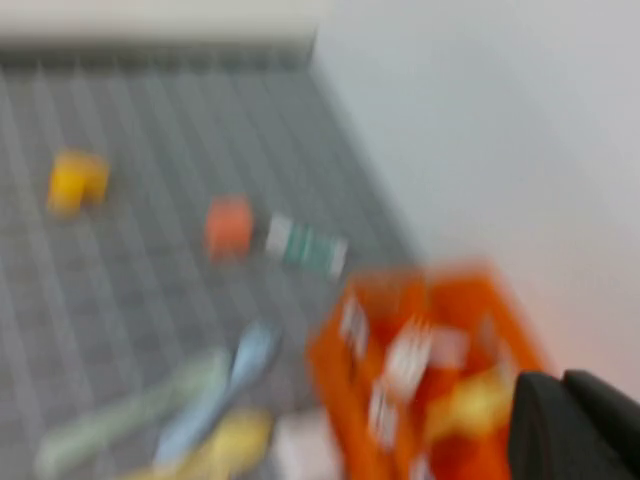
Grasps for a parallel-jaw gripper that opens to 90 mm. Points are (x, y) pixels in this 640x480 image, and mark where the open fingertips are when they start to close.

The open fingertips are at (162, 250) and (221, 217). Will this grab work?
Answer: No

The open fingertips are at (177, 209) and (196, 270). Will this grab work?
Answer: No

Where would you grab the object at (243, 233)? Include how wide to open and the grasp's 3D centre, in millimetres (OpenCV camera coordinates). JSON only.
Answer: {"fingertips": [[214, 204], [236, 262]], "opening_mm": 72, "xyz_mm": [-93, -20, 602]}

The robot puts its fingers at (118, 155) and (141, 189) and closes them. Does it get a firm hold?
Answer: No

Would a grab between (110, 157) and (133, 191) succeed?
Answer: No

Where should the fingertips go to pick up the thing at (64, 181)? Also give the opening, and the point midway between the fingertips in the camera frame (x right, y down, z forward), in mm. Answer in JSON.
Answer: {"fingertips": [[42, 193], [116, 175]], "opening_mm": 70, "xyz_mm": [-228, -66, 585]}

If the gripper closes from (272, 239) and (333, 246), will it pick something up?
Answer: No

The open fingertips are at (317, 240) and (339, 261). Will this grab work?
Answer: No

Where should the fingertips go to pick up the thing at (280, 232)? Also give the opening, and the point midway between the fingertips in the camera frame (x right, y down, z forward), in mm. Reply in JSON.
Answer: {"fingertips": [[290, 264], [315, 222]], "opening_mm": 67, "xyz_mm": [-15, -11, 631]}

